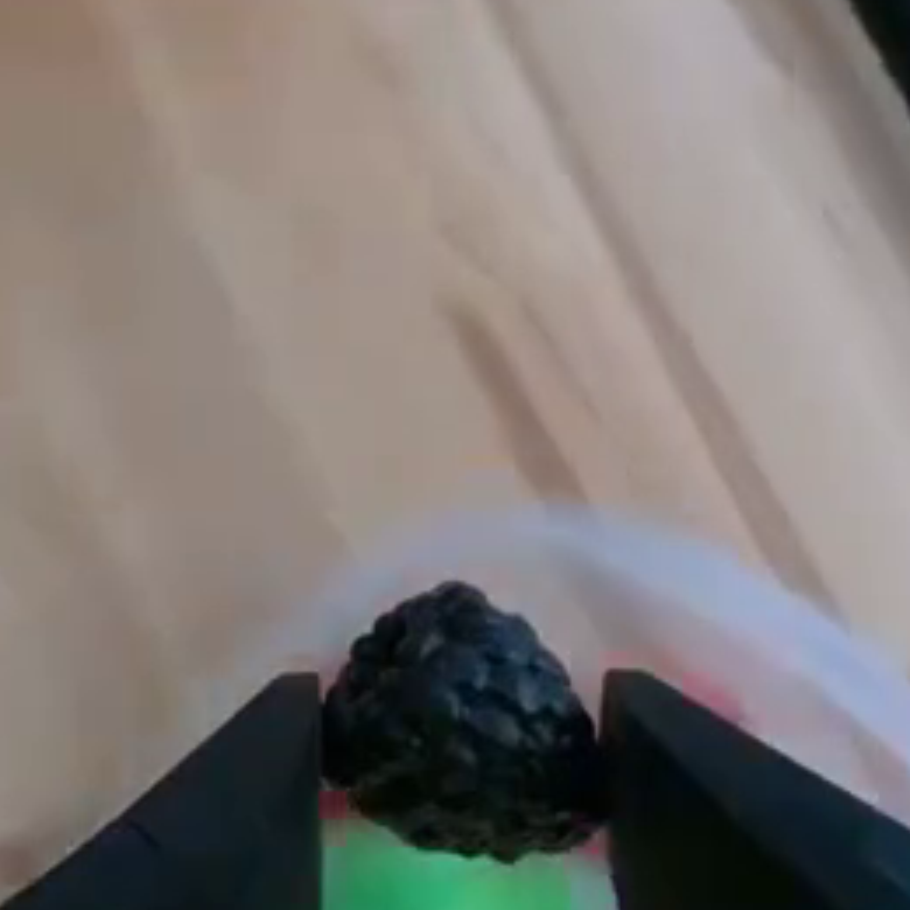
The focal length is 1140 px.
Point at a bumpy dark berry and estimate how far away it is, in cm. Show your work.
Pixel: (460, 733)
Endpoints: (363, 637), (571, 845)
Apparent size = sqrt((571 - 363)^2 + (845 - 637)^2) = 294 px
True size: about 2.7 cm
Distance from the camera = focal length * true size / apparent size = 1140 * 2.7 / 294 = 10.5 cm
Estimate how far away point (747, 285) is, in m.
0.276
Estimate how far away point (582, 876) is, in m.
0.234
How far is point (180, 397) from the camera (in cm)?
24.7
